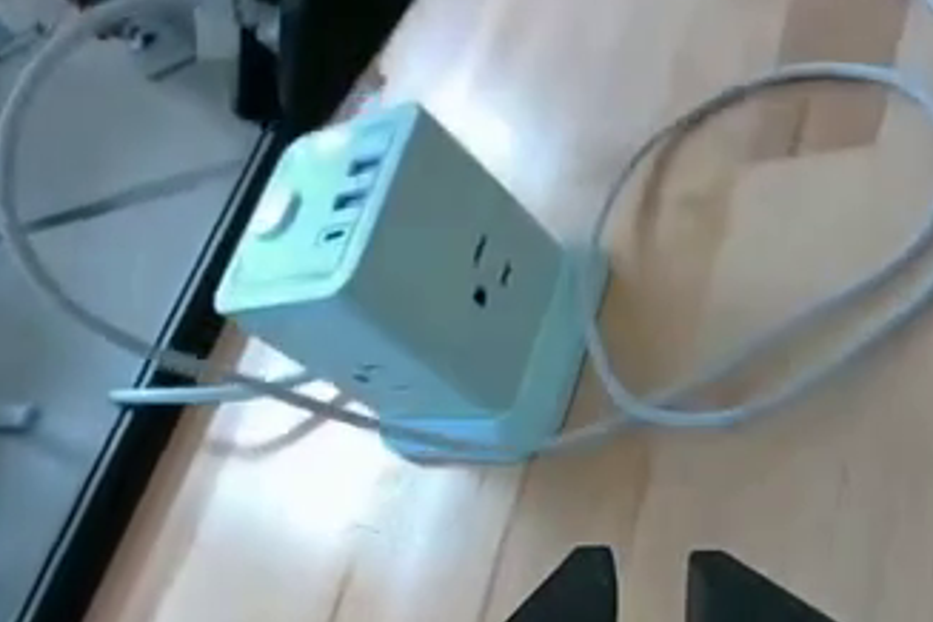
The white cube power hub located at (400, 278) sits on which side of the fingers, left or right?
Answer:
Left, that's it.
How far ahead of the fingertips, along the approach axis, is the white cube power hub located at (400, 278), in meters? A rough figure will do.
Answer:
0.15 m or so.
